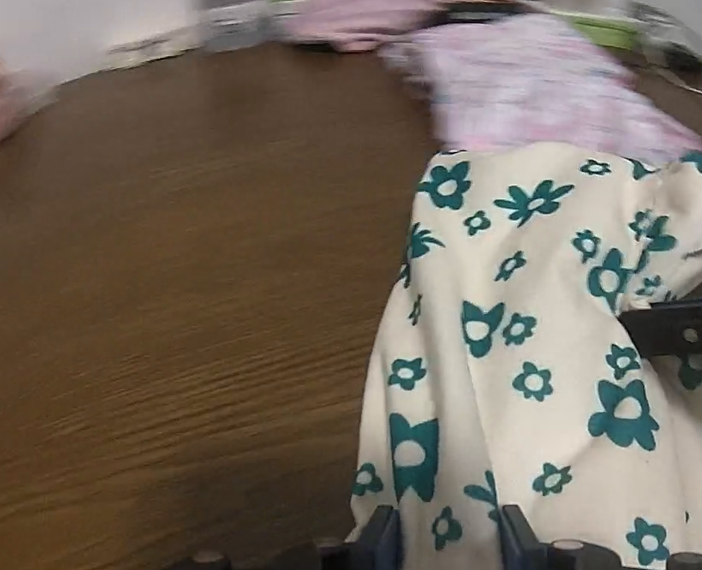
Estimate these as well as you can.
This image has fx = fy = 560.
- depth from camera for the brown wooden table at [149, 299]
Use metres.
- roughly 0.262 metres
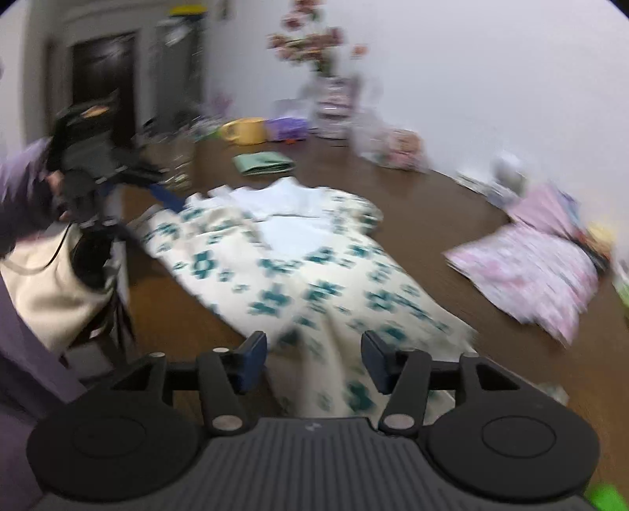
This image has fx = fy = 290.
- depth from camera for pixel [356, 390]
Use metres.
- roughly 0.189 metres
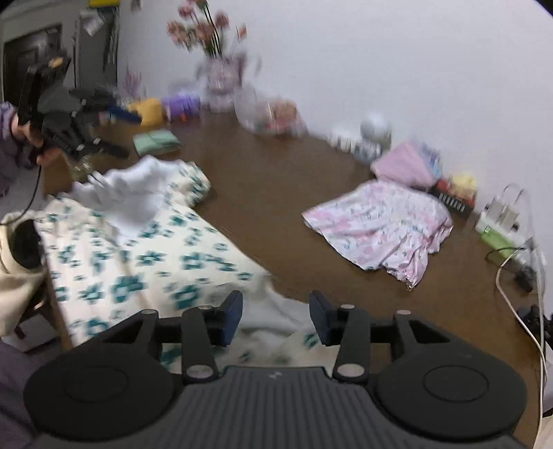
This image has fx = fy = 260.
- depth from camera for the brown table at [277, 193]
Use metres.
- roughly 0.452 metres
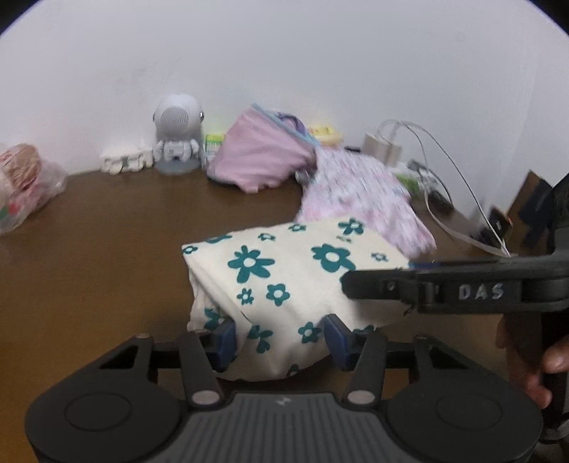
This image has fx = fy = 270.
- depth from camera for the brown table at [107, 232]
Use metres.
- roughly 0.262 metres
